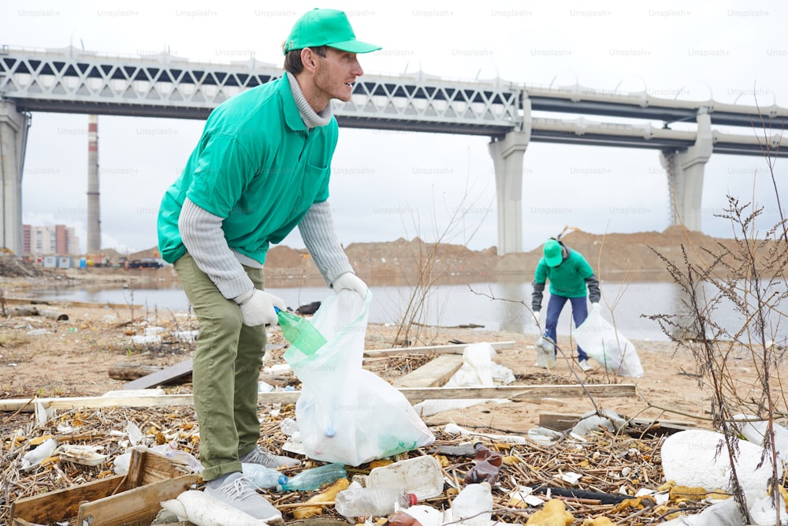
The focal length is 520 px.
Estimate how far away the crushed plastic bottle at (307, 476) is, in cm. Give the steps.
Edges: (276, 487), (346, 471)
Physical size ≈ 29.1 cm
Size in pixels = √((346 − 276)² + (487 − 471)²) = 72 px
Distance from the camera = focal length × physical size / size in pixels = 520 × 29.1 / 72 = 210.2 cm
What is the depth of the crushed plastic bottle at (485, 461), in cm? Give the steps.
Edges: (479, 442), (467, 484)
Physical size ≈ 18.0 cm
Size in pixels = √((479 − 467)² + (484 − 442)²) = 44 px
Distance from the camera = focal length × physical size / size in pixels = 520 × 18.0 / 44 = 212.7 cm
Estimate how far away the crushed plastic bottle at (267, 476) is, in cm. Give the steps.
Edges: (241, 466), (286, 481)
Physical size ≈ 19.1 cm
Size in pixels = √((286 − 241)² + (481 − 466)²) = 47 px
Distance from the camera = focal length × physical size / size in pixels = 520 × 19.1 / 47 = 211.3 cm
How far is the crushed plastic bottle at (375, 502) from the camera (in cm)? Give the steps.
Edges: (335, 502), (417, 502)
Physical size ≈ 29.7 cm
Size in pixels = 417 − 335 = 82 px
Distance from the camera = focal length × physical size / size in pixels = 520 × 29.7 / 82 = 188.3 cm
